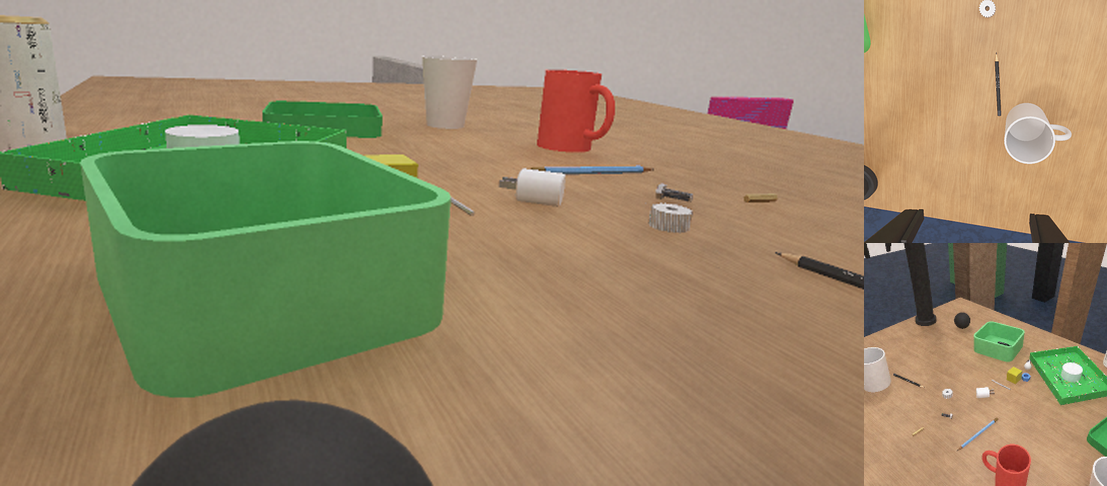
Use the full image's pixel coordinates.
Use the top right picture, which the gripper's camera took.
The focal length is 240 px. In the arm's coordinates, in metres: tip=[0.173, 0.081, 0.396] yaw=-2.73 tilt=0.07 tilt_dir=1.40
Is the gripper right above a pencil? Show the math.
Pencil: at (997, 85)
Spot straight below the gripper: (1003, 88)
Offset right in the image ≈ -0.012 m
Offset up in the image ≈ 0.007 m
Image right, in the arm's axes = (cos(yaw), sin(yaw)) = (cos(-2.73), sin(-2.73)) = (-0.916, -0.400)
Image up, in the arm's axes = (-sin(yaw), cos(yaw)) = (0.400, -0.916)
Move = offset right · image right + offset up · image up = -0.012 · (-0.916, -0.400) + 0.007 · (0.400, -0.916) = (0.014, -0.002) m
Goal = tip + move = (0.173, 0.081) + (0.014, -0.002) = (0.187, 0.079) m
Distance to move = √(0.014² + (-0.002)²) = 0.014 m
Lined up (within 0.02 m)? 0.014 < 0.02, so yes
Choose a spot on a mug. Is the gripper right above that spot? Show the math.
Mug: at (1031, 134)
Spot straight below the gripper: (1003, 88)
Offset right in the image ≈ 0.061 m
Offset up in the image ≈ -0.093 m
Image right, in the arm's axes = (cos(yaw), sin(yaw)) = (cos(-2.73), sin(-2.73)) = (-0.916, -0.400)
Image up, in the arm's axes = (-sin(yaw), cos(yaw)) = (0.400, -0.916)
Move = offset right · image right + offset up · image up = 0.061 · (-0.916, -0.400) + (-0.093) · (0.400, -0.916) = (-0.093, 0.061) m
Goal = tip + move = (0.173, 0.081) + (-0.093, 0.061) = (0.080, 0.142) m
Distance to move = √((-0.093)² + 0.061²) = 0.111 m
Lined up (within 0.02 m)? 0.111 ≥ 0.02, so no
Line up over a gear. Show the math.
Gear: at (984, 7)
Spot straight below the gripper: (1003, 88)
Offset right in the image ≈ -0.039 m
Offset up in the image ≈ 0.148 m
Image right, in the arm's axes = (cos(yaw), sin(yaw)) = (cos(-2.73), sin(-2.73)) = (-0.916, -0.400)
Image up, in the arm's axes = (-sin(yaw), cos(yaw)) = (0.400, -0.916)
Move = offset right · image right + offset up · image up = -0.039 · (-0.916, -0.400) + 0.148 · (0.400, -0.916) = (0.095, -0.120) m
Goal = tip + move = (0.173, 0.081) + (0.095, -0.120) = (0.268, -0.039) m
Distance to move = √(0.095² + (-0.120)²) = 0.153 m
Lined up already (within 0.02 m)? 0.153 ≥ 0.02, so no
